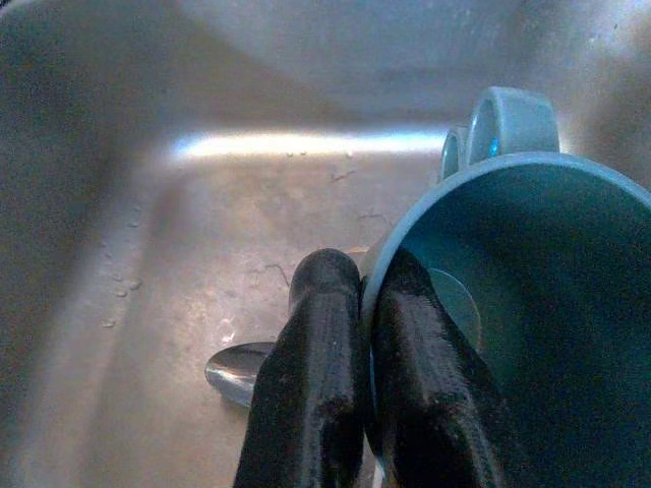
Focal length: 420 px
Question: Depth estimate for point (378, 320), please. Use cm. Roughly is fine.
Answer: About 7 cm.

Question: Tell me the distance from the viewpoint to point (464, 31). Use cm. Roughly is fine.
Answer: Close to 25 cm.

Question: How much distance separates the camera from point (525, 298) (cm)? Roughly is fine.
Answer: Approximately 12 cm.

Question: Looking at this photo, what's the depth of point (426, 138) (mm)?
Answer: Estimated at 316 mm.

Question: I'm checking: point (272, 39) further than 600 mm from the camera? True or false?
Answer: False

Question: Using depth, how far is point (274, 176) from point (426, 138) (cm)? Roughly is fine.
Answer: 12 cm

